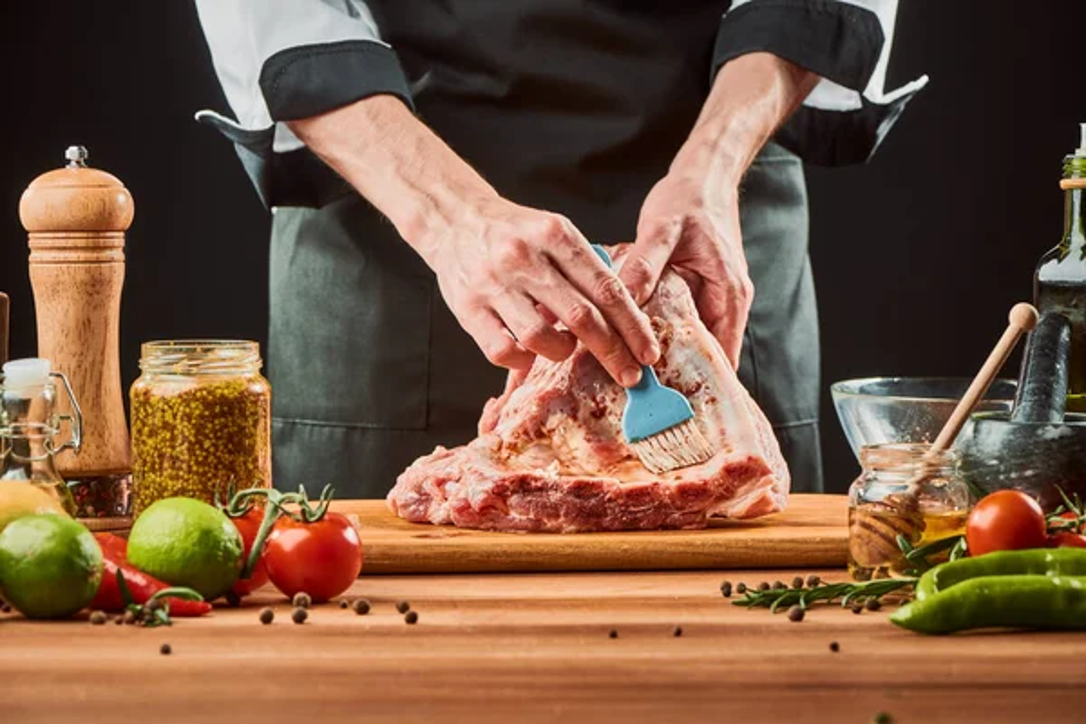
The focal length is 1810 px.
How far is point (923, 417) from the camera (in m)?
2.793
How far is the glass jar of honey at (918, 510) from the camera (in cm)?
230.9
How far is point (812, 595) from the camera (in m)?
2.160
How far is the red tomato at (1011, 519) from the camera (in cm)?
219.1
